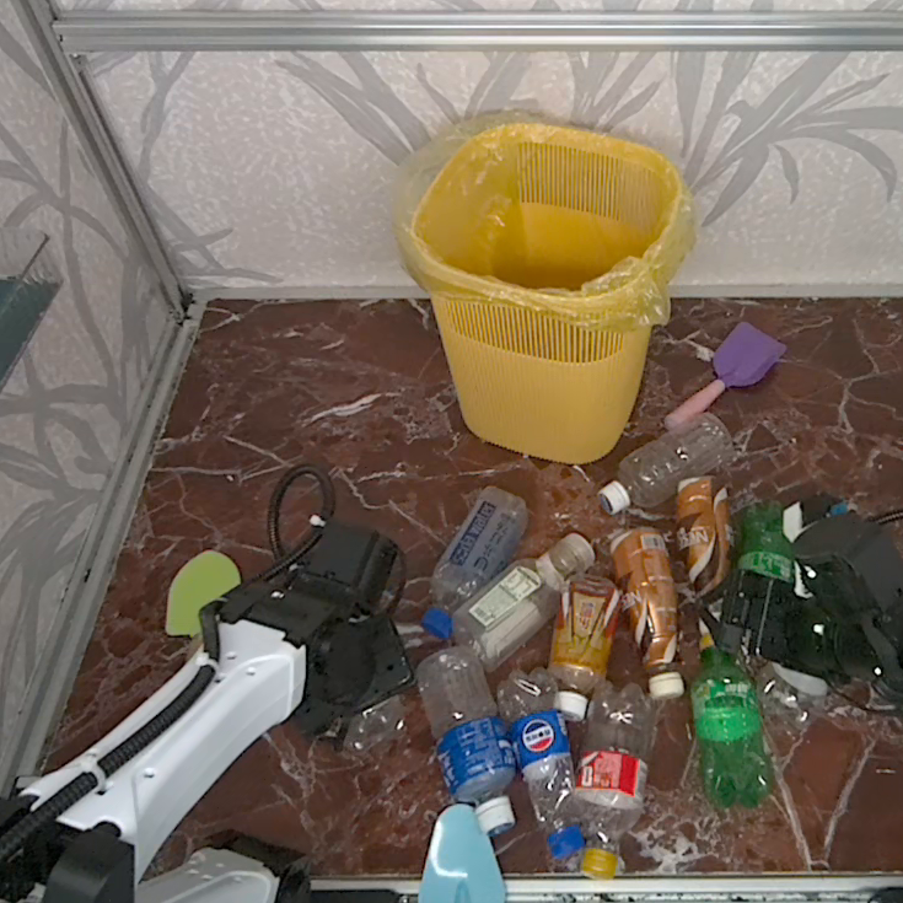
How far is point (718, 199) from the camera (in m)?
1.181
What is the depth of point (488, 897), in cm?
77.4
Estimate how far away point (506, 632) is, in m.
0.875
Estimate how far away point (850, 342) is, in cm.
119.2
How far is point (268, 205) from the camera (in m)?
1.172
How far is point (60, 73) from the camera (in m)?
0.982
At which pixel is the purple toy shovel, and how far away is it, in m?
(747, 354), 1.166 m
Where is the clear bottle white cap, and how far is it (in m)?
(654, 474), 0.988 m
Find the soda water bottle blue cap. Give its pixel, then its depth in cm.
(492, 535), 94.1 cm
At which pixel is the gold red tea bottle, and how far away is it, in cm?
(582, 651), 86.2 cm
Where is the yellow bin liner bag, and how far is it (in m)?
(537, 213), 1.055 m
